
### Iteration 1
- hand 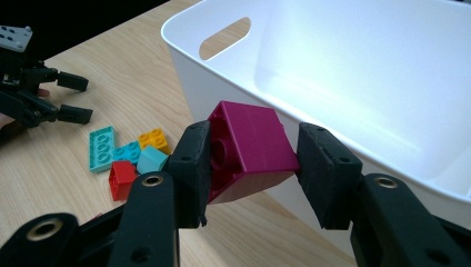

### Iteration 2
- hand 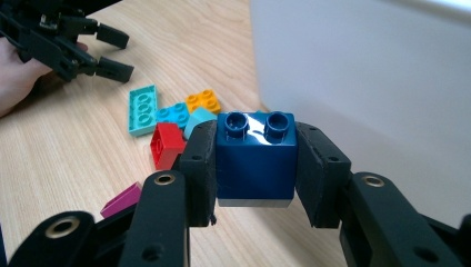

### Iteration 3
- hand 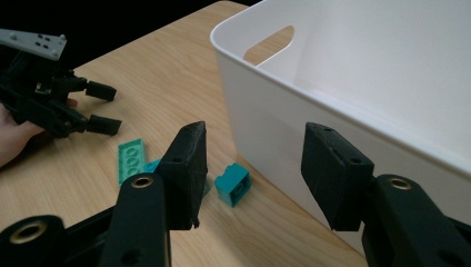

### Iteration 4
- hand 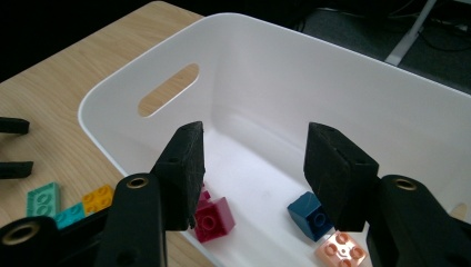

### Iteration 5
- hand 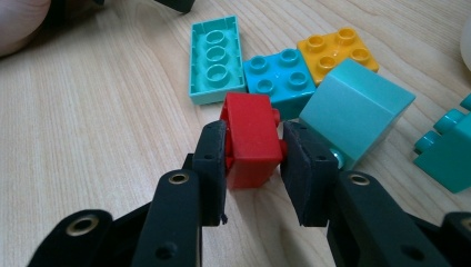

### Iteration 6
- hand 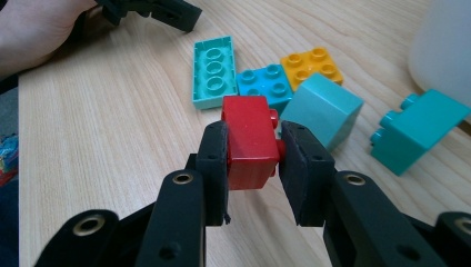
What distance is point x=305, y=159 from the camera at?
75 mm.

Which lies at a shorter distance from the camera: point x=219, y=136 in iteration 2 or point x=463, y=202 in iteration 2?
Point x=219, y=136 in iteration 2.

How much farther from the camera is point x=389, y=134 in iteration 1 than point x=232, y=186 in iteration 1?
192 mm.

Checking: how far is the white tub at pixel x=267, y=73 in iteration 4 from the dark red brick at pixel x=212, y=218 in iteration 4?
164 mm.

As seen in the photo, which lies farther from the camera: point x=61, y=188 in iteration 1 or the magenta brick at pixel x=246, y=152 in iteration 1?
Point x=61, y=188 in iteration 1.

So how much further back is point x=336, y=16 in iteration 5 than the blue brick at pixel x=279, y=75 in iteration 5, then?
43 mm.

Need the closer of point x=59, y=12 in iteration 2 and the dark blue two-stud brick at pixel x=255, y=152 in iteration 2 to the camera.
The dark blue two-stud brick at pixel x=255, y=152 in iteration 2.

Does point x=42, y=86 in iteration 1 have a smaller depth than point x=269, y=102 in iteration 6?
No.

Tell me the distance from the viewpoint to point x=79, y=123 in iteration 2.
281 mm.

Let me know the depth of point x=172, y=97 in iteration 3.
384 mm.

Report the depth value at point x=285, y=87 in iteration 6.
144 mm.

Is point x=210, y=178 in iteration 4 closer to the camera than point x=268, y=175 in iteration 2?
No.

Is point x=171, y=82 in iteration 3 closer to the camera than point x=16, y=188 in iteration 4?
No.

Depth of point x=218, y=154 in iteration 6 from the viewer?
76 mm.

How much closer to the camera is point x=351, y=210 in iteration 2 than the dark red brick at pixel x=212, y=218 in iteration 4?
165 mm.

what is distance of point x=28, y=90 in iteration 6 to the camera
227 mm.

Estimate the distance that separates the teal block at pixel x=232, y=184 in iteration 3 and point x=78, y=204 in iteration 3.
183 mm.

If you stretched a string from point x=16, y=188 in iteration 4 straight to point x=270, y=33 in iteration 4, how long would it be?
366 mm.

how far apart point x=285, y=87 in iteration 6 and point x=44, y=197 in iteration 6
172 mm.

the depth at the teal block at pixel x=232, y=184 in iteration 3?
232 mm.

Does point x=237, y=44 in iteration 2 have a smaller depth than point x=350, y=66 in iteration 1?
No.

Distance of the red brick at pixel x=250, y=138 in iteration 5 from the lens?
86 mm.

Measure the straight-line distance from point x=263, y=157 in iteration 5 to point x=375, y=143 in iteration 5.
54 mm.

